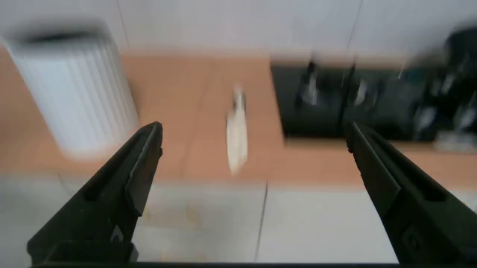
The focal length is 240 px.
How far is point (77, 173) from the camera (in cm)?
43.5
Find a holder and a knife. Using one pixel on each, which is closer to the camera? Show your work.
Holder: at (74, 85), depth ≈ 37.1 cm
Knife: at (237, 132), depth ≈ 50.7 cm
Depths: 37.1 < 50.7
Answer: holder
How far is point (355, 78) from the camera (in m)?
0.71
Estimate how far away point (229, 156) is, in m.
0.46
